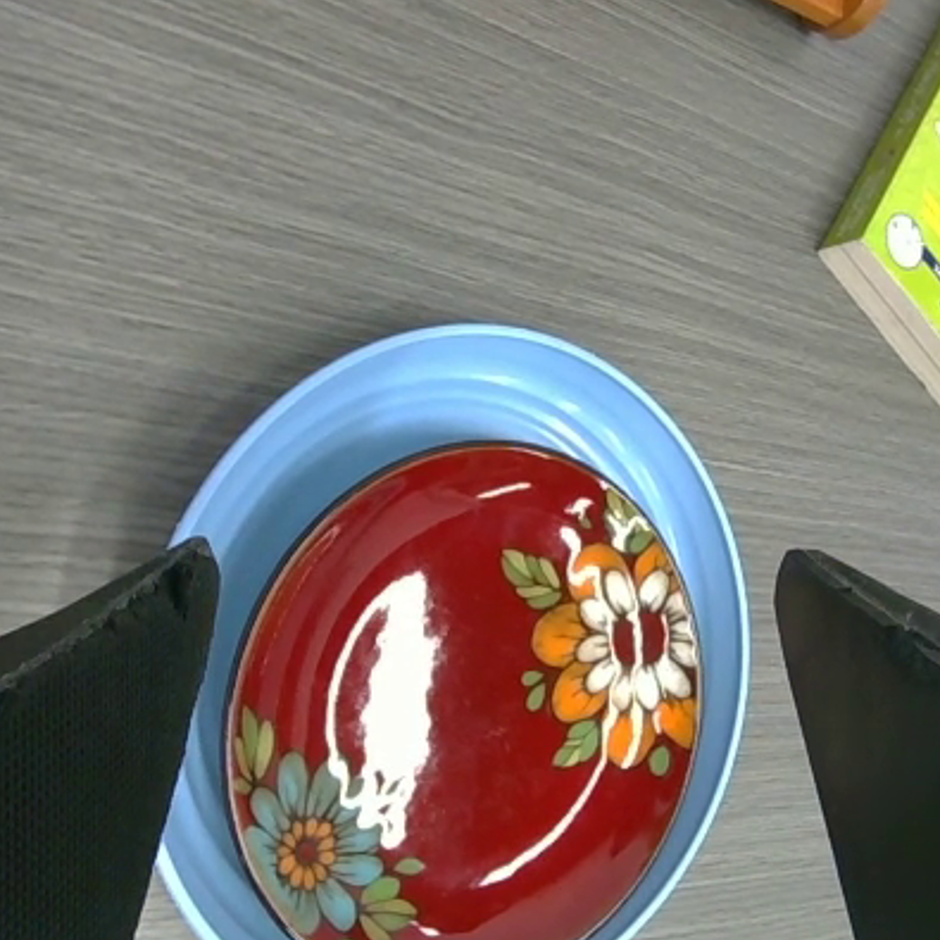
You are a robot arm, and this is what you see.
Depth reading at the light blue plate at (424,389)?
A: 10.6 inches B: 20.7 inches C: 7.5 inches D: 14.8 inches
A: 10.6 inches
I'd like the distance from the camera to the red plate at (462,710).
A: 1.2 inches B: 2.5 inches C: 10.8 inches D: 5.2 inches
C: 10.8 inches
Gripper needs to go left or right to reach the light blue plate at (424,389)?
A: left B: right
A: left
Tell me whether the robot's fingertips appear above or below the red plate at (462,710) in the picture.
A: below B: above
B: above
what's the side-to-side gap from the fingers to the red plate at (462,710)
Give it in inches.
Left 0.6 inches
